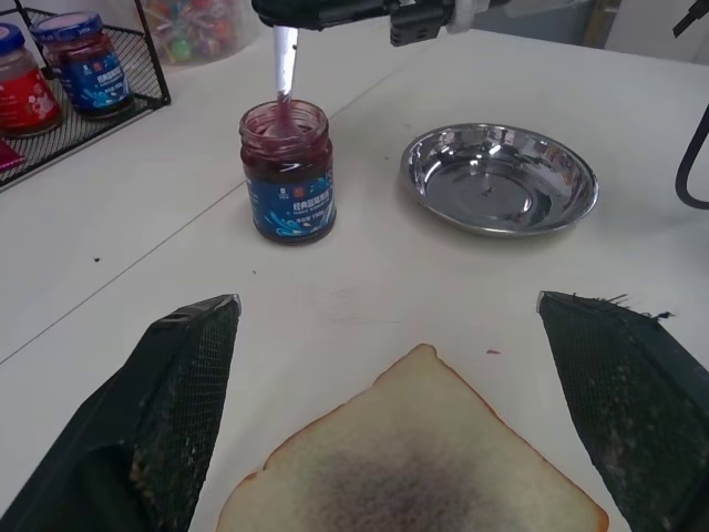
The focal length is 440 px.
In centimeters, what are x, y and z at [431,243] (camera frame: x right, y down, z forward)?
(5.2, -1.7, 29.6)

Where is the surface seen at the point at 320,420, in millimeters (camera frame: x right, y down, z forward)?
(-15, 69, 199)

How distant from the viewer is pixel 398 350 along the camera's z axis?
0.768 feet

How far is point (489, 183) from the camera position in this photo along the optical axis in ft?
1.113

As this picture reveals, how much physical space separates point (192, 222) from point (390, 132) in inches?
7.72

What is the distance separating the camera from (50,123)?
1.316 ft

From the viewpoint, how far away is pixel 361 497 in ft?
0.570

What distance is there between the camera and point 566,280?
27.1 cm

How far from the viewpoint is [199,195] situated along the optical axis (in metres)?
0.335

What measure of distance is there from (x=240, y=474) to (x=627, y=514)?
6.27 inches

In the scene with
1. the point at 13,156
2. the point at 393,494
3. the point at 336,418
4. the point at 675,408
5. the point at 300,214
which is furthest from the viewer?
the point at 13,156

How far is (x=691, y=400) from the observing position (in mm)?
60

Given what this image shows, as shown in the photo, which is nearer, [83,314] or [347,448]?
[347,448]

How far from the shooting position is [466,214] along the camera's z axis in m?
0.313

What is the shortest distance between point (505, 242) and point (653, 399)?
242 millimetres

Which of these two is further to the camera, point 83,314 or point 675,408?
point 83,314

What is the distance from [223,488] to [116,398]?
147mm

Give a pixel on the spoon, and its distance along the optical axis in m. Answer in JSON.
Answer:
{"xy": [284, 62], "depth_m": 0.255}
